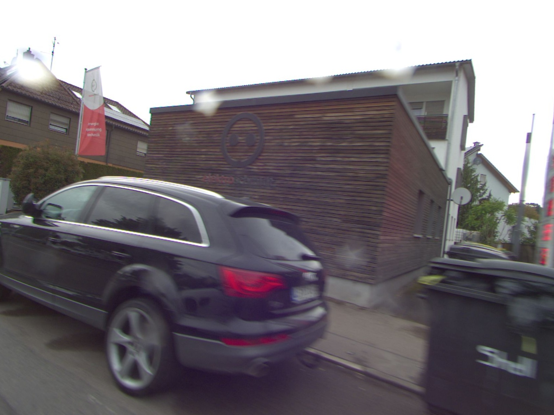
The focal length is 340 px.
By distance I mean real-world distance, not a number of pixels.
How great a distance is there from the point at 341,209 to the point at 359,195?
1.36 feet

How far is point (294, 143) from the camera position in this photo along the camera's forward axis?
7153mm

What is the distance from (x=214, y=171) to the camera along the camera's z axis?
829 cm

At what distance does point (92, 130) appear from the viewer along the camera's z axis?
16.5m

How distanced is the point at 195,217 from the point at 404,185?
5755 mm

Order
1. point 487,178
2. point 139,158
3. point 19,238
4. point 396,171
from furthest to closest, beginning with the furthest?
1. point 487,178
2. point 139,158
3. point 396,171
4. point 19,238

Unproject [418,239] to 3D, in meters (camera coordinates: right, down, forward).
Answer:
(3.97, 0.88, 9.61)

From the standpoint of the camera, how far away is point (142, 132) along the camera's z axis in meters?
27.5

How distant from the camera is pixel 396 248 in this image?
7.31 metres

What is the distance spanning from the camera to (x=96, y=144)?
16.6m

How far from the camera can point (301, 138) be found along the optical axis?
7.12 m

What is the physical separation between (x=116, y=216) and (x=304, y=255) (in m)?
1.82

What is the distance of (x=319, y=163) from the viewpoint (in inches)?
270

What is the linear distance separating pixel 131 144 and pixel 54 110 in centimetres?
570

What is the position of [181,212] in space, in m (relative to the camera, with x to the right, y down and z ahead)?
(-0.88, 0.04, 3.17)

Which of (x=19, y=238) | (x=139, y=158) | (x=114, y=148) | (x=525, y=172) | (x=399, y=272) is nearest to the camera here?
(x=19, y=238)

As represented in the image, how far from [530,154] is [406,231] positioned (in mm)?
3414

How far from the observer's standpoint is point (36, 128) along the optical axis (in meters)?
20.9

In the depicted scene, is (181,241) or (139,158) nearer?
(181,241)

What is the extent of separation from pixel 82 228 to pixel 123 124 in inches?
1009

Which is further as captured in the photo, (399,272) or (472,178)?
(472,178)

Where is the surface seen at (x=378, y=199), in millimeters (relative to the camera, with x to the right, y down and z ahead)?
(1835, -132, 6182)

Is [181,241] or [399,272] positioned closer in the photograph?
[181,241]
